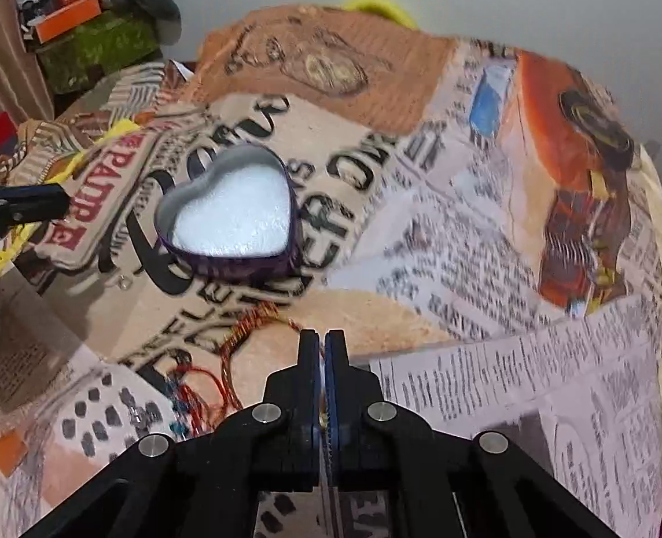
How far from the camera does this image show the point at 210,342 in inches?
7.04

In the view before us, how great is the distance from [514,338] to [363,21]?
0.610m

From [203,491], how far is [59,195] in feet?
0.640

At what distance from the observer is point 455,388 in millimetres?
185

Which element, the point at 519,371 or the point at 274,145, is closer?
the point at 519,371

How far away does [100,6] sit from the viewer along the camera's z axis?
2.993 feet

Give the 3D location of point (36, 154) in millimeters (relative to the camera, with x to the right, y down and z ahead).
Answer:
(-732, -277, 630)

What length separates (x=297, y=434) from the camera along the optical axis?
3.06 inches

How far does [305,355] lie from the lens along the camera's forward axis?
4.18 inches

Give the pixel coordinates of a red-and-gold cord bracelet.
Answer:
(250, 334)

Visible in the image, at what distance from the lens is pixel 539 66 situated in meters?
0.471

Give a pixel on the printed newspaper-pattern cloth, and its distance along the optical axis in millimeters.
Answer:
[470,247], 242 millimeters

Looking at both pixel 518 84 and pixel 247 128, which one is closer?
pixel 247 128

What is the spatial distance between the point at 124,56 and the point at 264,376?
5.480ft

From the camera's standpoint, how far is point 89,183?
26.6cm

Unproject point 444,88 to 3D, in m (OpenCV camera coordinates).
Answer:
(0.187, -0.288, 0.505)

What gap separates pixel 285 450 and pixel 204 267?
6.93 inches

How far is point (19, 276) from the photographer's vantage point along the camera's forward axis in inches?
7.92

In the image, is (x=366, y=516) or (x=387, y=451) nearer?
(x=387, y=451)
